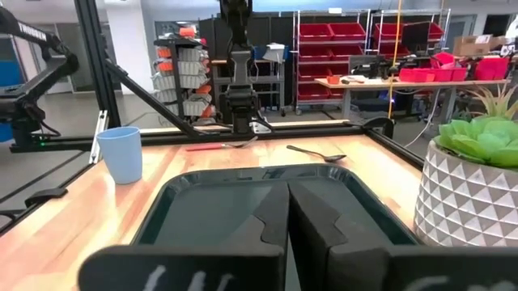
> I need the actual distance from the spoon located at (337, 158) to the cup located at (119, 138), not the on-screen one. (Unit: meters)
0.441
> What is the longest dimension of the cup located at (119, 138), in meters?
0.114
